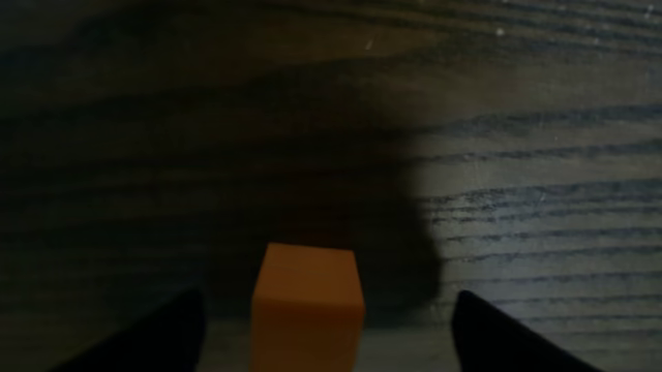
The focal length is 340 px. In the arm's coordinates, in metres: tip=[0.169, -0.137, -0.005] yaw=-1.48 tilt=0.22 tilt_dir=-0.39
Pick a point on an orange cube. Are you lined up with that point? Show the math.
Orange cube: at (308, 309)
Going straight down, the gripper lands at: (324, 310)
Offset right in the picture ≈ -0.005 m
Offset up in the picture ≈ 0.014 m
Picture right, in the arm's axes = (cos(yaw), sin(yaw)) = (cos(-1.48), sin(-1.48)) = (0.091, -0.996)
Picture up, in the arm's axes = (-sin(yaw), cos(yaw)) = (0.996, 0.091)
Move = offset right × picture right + offset up × picture up = -0.005 × (0.091, -0.996) + 0.014 × (0.996, 0.091) = (0.013, 0.006) m
Goal = tip + move = (0.169, -0.137) + (0.013, 0.006) = (0.182, -0.131) m
Length of the move = √(0.013² + 0.006²) = 0.014 m
Lined up (within 0.02 m)? 0.014 < 0.02, so yes
